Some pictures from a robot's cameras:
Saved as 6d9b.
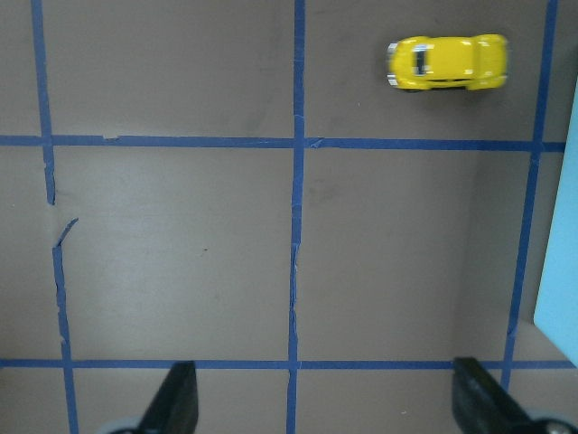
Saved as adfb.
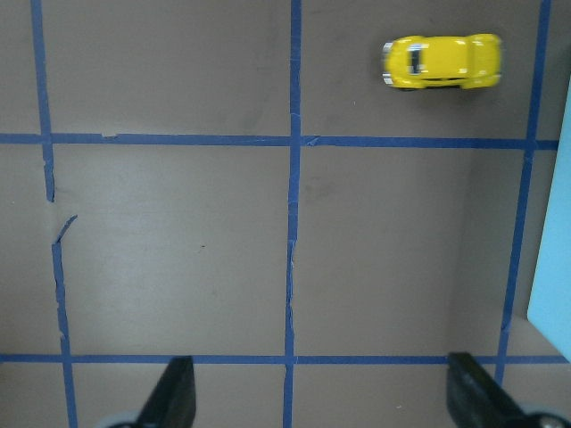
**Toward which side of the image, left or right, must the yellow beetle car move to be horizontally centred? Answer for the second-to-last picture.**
Left

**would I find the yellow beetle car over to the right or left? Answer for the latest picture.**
Right

